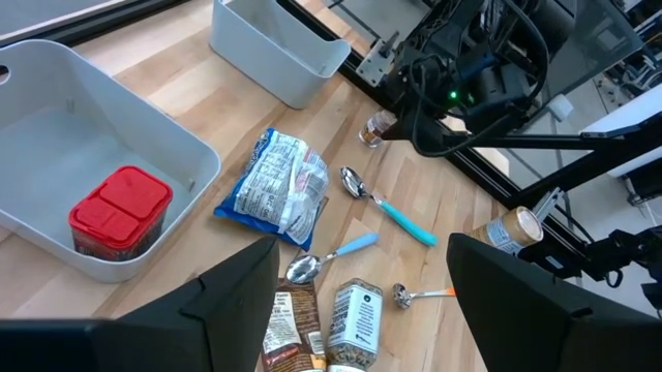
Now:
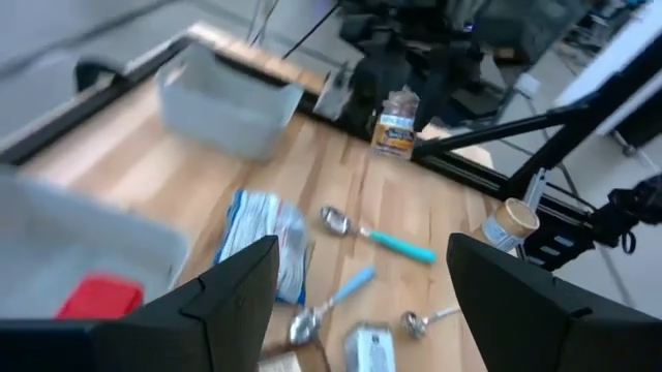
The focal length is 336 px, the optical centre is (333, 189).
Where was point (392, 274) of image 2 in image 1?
[392, 246]
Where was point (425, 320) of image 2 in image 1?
[412, 296]
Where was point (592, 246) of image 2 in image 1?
[579, 274]
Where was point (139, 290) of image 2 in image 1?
[170, 191]
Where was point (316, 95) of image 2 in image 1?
[359, 57]
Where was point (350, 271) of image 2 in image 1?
[354, 232]
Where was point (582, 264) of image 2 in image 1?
hidden
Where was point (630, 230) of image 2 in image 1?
[620, 269]
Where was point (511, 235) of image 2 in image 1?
[513, 240]
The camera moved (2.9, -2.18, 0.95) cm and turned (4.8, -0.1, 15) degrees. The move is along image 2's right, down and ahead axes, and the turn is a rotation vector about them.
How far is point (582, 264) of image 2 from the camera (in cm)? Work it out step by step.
In image 1: hidden, so can't triangulate
Depth by eye: about 212.8 cm
